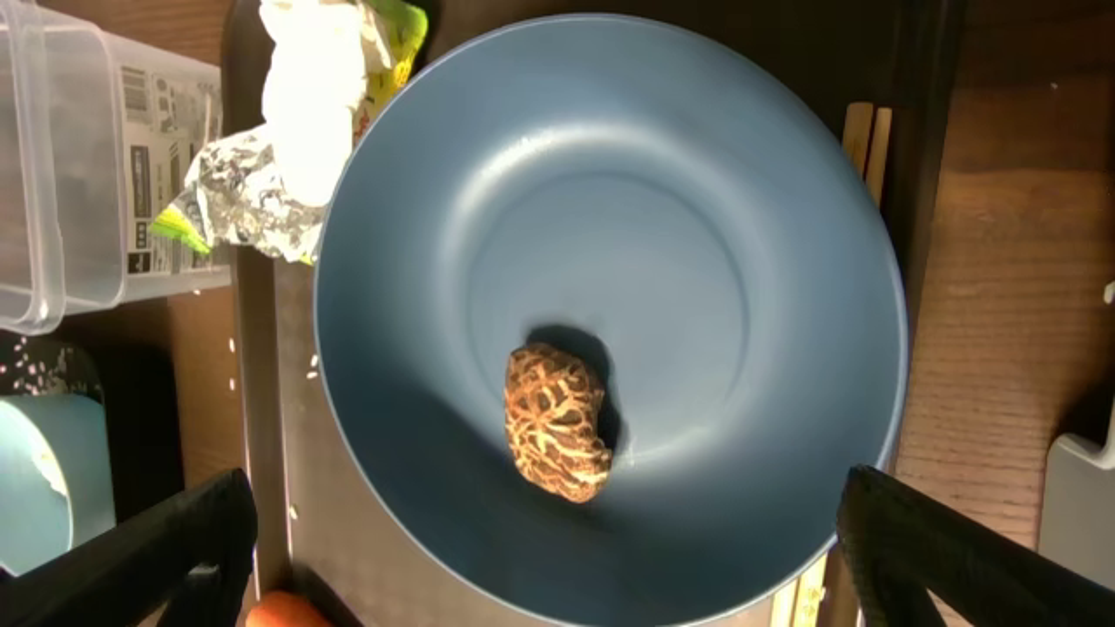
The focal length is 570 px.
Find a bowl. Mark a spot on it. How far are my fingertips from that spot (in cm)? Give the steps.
Where the fingertips would meet: at (551, 518), depth ≈ 9.5 cm
Bowl: at (601, 201), depth ≈ 21.9 cm
Forward = object depth - fingertip depth = 21.9 - 9.5 = 12.4 cm
Right of the fingertips ≈ 1.9 cm
Down from the fingertips ≈ -7.7 cm
Distance = √(forward² + right² + down²) = √(12.4² + 1.9² + (-7.7)²) = 14.7 cm
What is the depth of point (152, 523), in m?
0.071
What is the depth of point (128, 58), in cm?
23.4
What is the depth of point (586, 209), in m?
0.222
